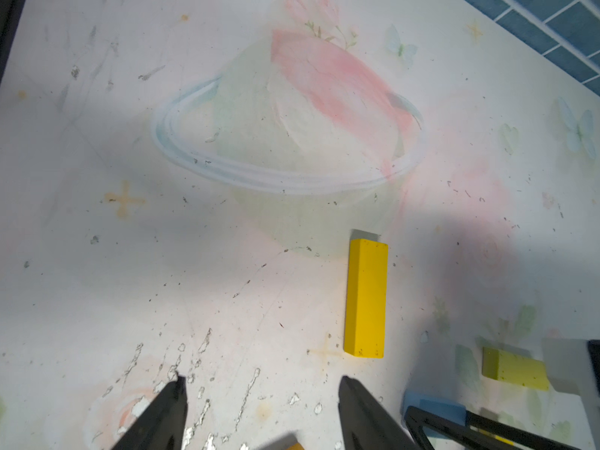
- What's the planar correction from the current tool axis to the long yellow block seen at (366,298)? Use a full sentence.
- In the tool frame, pointing the fingers straight at the long yellow block seen at (366,298) calls for a shift of 8.5cm to the right and 4.7cm down.
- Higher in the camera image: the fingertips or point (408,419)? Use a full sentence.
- The fingertips are higher in the camera image.
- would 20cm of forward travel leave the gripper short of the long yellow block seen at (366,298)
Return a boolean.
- False
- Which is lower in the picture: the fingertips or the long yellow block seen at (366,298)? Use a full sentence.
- In the picture, the fingertips appear lower than the long yellow block seen at (366,298).
